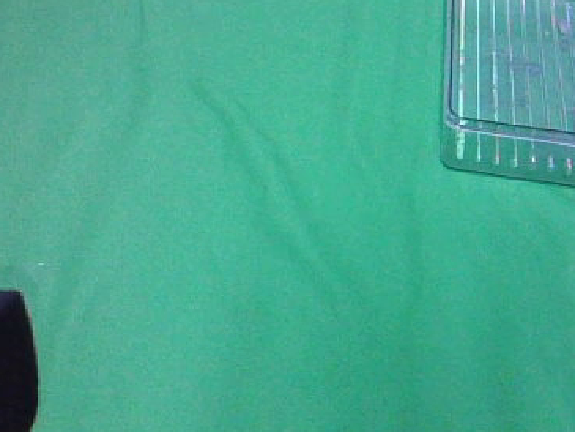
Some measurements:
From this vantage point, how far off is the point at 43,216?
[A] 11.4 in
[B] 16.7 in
[B] 16.7 in
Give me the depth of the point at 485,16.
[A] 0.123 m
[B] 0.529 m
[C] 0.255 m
[B] 0.529 m
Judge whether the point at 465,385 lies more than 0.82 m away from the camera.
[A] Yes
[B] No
[B] No
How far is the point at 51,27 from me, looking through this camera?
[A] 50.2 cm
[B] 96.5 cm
[A] 50.2 cm
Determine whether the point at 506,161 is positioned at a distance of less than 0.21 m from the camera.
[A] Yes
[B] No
[B] No
